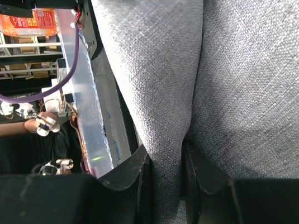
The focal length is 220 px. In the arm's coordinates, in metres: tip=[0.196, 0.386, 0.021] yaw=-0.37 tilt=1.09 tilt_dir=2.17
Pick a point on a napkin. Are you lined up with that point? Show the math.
Napkin: pixel (263, 84)
Going straight down, the gripper lands at: (183, 140)
Offset right in the picture ≈ 0.059 m
Offset up in the picture ≈ 0.051 m
Picture right, in the arm's axes = (cos(yaw), sin(yaw)) = (cos(-0.37), sin(-0.37)) = (0.932, -0.362)
Picture up, in the arm's axes = (-sin(yaw), cos(yaw)) = (0.362, 0.932)
Move = offset right × picture right + offset up × picture up = 0.059 × (0.932, -0.362) + 0.051 × (0.362, 0.932) = (0.073, 0.026) m
New position = tip + move = (0.196, 0.386) + (0.073, 0.026) = (0.269, 0.412) m
Length of the move = √(0.073² + 0.026²) = 0.077 m
Lined up (within 0.02 m)? 0.077 ≥ 0.02, so no
